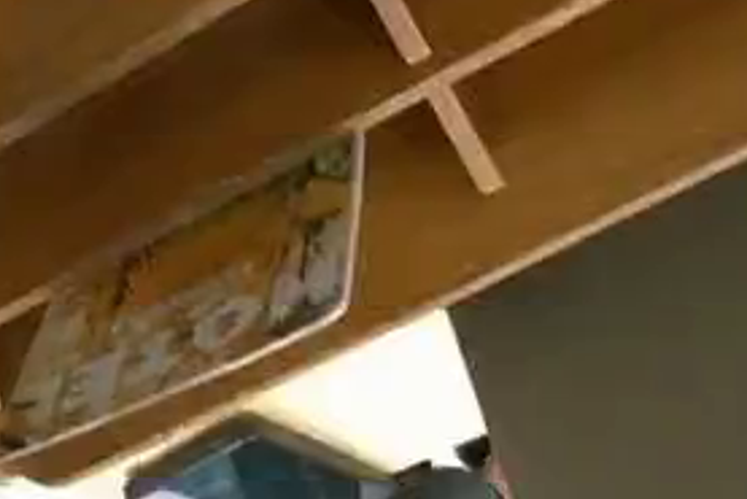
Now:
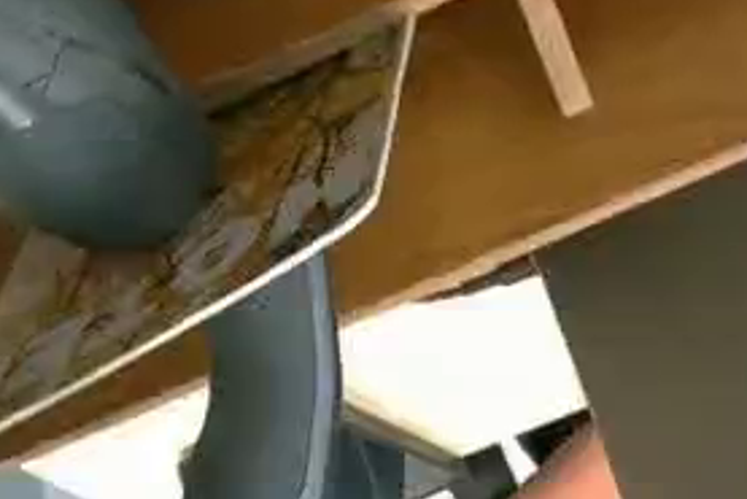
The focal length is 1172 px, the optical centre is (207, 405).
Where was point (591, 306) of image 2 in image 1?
[497, 351]
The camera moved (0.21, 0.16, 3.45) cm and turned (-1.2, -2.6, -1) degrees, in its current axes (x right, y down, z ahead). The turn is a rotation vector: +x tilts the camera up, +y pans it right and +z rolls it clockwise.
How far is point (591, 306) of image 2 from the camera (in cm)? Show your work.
In image 1: (497, 351)
Lens distortion: small
Without the rotation = (497, 351) rotated by (1.2, 2.6, 1) degrees = (556, 331)
Disparity in x = 556 - 591 = -35 px
Pixels from centre = 556 - 207 = 349 px
Depth = (focal length * move right - pixels from centre * move ahead) / disparity = (1172 * 0.21 - 349 * 3.45) / (-35) = (246.12 - 1204.05) / (-35) = -957.93 / (-35) = 27.4 cm
